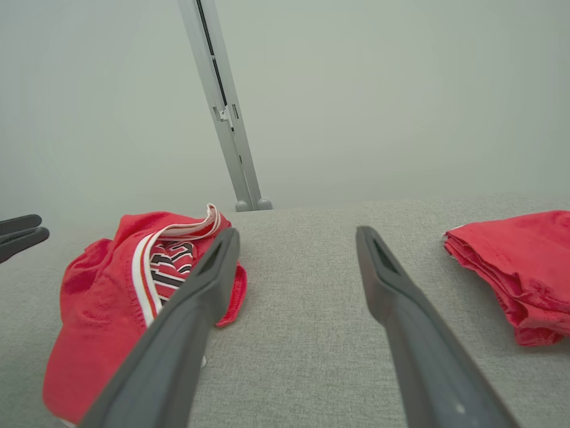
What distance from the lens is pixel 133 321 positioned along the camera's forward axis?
215 mm

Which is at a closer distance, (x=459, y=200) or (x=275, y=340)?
(x=275, y=340)

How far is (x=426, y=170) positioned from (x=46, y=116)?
3.429ft

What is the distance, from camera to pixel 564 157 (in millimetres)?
675

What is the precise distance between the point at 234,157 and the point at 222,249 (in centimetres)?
72.2

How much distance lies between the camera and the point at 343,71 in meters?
0.651

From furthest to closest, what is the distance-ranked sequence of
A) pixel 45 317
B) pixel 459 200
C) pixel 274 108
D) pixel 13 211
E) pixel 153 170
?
pixel 13 211, pixel 153 170, pixel 274 108, pixel 459 200, pixel 45 317

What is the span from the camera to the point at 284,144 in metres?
0.751

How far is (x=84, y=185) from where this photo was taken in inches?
35.09

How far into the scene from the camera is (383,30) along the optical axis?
0.604 meters

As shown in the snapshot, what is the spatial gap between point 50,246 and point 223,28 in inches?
22.20

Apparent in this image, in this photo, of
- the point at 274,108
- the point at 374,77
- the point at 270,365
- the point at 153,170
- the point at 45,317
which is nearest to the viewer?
the point at 270,365

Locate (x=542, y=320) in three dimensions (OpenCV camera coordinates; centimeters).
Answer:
(16.5, 6.8, 18.0)

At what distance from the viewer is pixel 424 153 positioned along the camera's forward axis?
71.5 centimetres

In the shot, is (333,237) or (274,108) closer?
(333,237)

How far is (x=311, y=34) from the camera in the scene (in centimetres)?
62.5

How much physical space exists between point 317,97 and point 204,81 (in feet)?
0.907

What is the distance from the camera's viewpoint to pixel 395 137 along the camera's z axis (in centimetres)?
70.6

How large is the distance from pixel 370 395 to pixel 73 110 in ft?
3.130

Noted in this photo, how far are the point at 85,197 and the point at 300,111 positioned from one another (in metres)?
0.728

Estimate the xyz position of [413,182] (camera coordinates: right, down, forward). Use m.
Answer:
(0.332, -0.081, 0.756)

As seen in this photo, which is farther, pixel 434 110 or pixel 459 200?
pixel 434 110

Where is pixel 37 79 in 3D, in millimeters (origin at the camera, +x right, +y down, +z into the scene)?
(-663, -358, 750)
